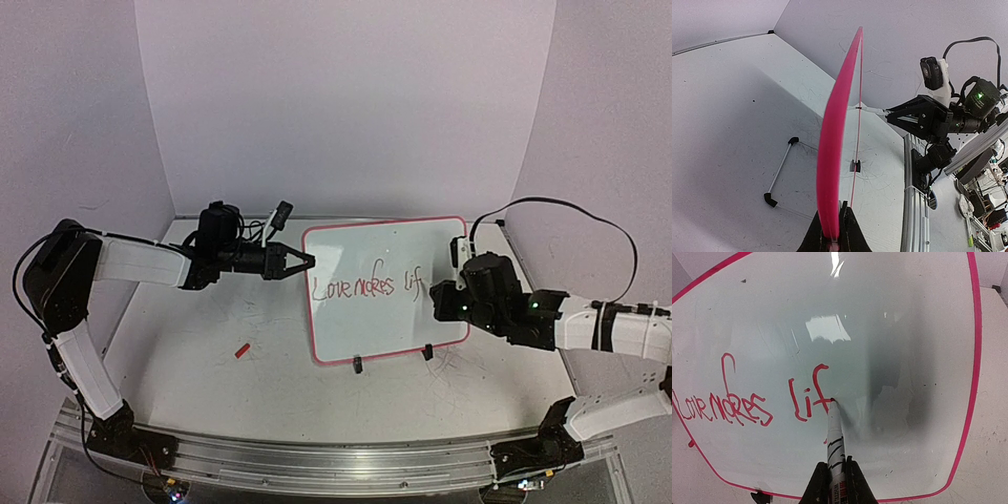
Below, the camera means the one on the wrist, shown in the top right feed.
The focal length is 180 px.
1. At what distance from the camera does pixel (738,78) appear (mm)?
383 mm
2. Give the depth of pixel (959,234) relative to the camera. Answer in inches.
19.6 in
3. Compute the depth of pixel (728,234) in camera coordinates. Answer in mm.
183 mm
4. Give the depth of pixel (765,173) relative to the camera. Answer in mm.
284 mm
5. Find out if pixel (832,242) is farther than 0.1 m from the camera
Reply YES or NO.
NO
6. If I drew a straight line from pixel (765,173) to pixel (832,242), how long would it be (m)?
0.254 m
